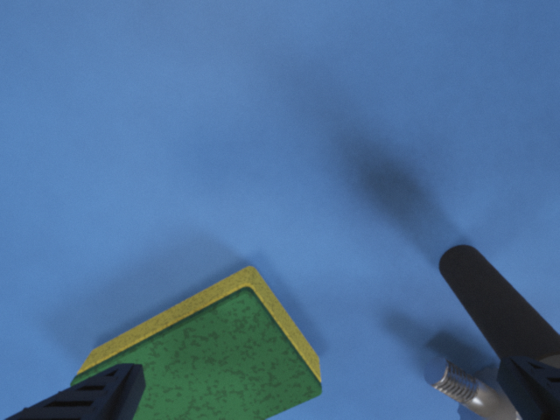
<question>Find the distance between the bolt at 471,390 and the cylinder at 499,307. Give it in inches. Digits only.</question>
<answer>2.8</answer>
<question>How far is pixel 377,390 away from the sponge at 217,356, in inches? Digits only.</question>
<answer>4.0</answer>
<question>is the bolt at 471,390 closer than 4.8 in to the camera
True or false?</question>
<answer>False</answer>
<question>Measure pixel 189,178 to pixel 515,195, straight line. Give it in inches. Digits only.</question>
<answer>6.1</answer>
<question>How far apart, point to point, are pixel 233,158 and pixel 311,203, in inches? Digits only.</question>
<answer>1.7</answer>
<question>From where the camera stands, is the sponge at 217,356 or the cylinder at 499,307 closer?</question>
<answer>cylinder</answer>
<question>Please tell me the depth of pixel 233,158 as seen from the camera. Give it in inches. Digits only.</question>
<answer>7.4</answer>
